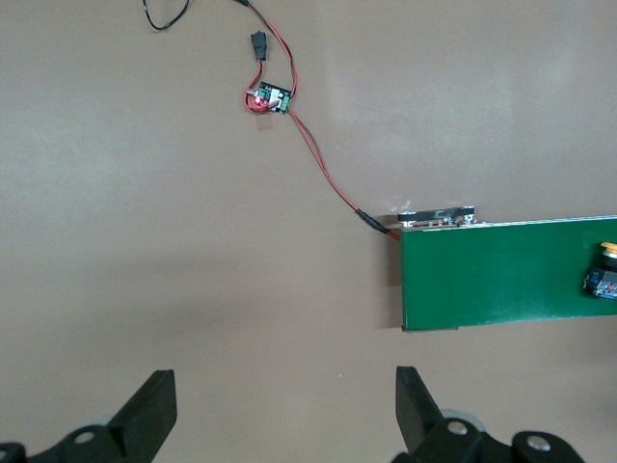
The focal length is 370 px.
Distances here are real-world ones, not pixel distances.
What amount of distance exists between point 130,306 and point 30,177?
0.838 ft

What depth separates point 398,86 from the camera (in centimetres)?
57.3

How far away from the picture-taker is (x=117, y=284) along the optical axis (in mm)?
611

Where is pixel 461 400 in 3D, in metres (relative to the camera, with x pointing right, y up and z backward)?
(0.262, -0.288, -0.648)

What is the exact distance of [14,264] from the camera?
0.604 m

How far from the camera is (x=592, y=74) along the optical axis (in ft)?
1.879

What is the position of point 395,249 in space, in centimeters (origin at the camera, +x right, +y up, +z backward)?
(13.7, -2.2, -60.9)

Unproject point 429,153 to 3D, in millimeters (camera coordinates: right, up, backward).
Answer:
(186, 129, -588)

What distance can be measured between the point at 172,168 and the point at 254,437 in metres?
0.481

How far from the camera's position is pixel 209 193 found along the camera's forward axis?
0.593 meters

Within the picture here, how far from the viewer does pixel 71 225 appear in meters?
0.597

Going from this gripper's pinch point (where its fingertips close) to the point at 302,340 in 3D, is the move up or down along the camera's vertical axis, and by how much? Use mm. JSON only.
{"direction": "down", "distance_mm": 115}

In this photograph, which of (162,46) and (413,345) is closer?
(162,46)

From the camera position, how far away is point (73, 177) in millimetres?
586

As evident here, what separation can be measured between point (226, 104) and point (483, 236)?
432mm

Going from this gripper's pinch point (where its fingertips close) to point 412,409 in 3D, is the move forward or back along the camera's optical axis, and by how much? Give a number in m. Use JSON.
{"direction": "back", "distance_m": 0.040}

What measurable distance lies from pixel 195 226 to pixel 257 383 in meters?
0.287

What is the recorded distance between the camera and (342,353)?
633mm

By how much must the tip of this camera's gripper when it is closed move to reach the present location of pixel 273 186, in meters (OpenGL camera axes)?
(-0.050, 0.140, -0.428)

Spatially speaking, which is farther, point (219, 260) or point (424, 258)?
point (219, 260)

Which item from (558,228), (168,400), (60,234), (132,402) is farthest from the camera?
(60,234)

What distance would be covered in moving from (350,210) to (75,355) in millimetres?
523

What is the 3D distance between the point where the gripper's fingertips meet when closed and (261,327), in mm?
475

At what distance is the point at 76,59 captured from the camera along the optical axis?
1.839 ft

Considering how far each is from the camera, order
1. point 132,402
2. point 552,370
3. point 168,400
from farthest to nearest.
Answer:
point 552,370 > point 168,400 > point 132,402

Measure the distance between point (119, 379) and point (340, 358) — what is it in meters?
0.381
